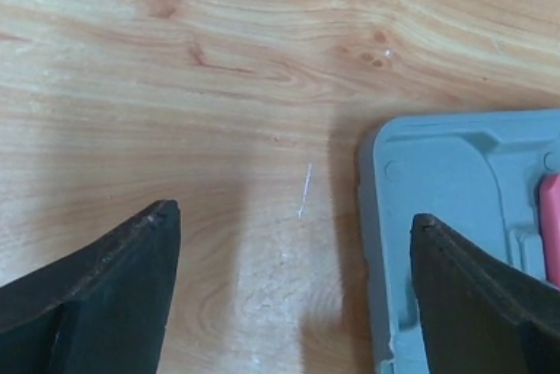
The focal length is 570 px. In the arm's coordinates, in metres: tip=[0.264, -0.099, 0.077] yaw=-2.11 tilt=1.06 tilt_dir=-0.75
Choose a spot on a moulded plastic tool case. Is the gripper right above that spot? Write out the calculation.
Moulded plastic tool case: at (470, 171)
Going straight down, the gripper lands at: (232, 225)
Gap right in the picture ≈ 0.102 m
Gap up in the picture ≈ 0.026 m
Picture right, in the arm's axes = (cos(yaw), sin(yaw)) = (cos(-2.11), sin(-2.11)) = (-0.513, -0.858)
Picture up, in the arm's axes = (-sin(yaw), cos(yaw)) = (0.858, -0.513)
Move = gap right × picture right + gap up × picture up = 0.102 × (-0.513, -0.858) + 0.026 × (0.858, -0.513) = (-0.030, -0.101) m
Target = tip + move = (0.264, -0.099) + (-0.030, -0.101) = (0.234, -0.200) m
Distance to move = √((-0.030)² + (-0.101)²) = 0.105 m
Lined up (within 0.02 m)? 0.105 ≥ 0.02, so no
